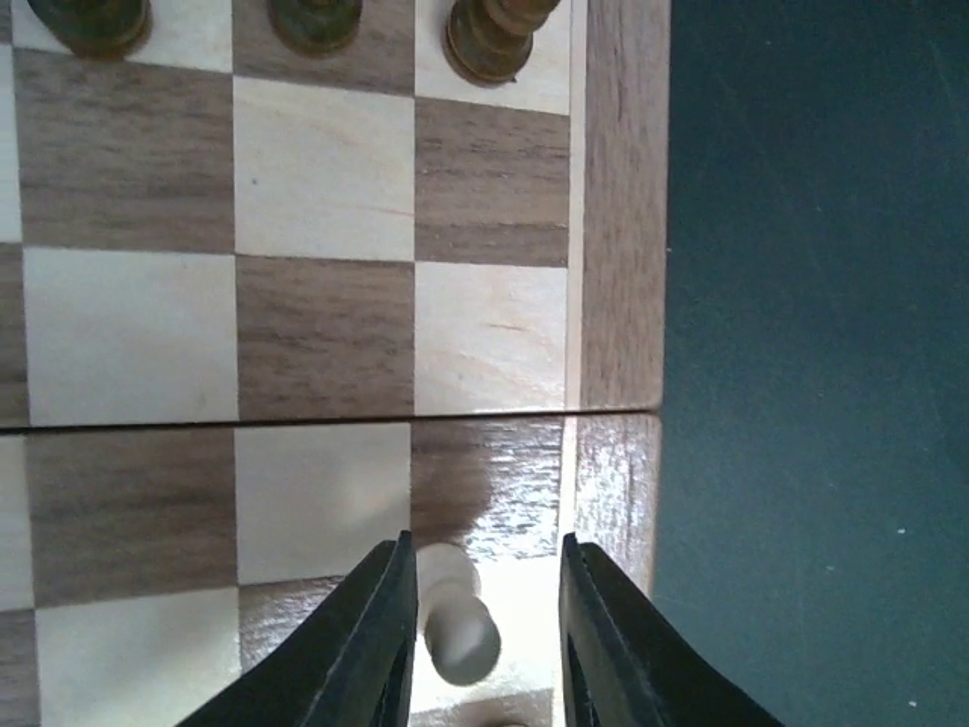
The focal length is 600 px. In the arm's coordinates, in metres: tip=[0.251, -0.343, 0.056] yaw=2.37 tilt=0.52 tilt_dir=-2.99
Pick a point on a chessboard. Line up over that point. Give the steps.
Chessboard: pixel (330, 303)
Where the gripper would land: (457, 533)
Error right in the image ≈ -0.024 m
Error up in the image ≈ 0.043 m
Image right, in the arm's axes = (cos(yaw), sin(yaw)) = (cos(2.37), sin(2.37)) = (-0.717, 0.697)
Image up, in the arm's axes = (-sin(yaw), cos(yaw)) = (-0.697, -0.717)
Move = error right × image right + error up × image up = -0.024 × (-0.717, 0.697) + 0.043 × (-0.697, -0.717) = (-0.013, -0.048) m
New position = tip + move = (0.251, -0.343) + (-0.013, -0.048) = (0.238, -0.391) m
Distance to move = √((-0.013)² + (-0.048)²) = 0.050 m
Lined up to begin with (within 0.02 m)? 0.050 ≥ 0.02, so no
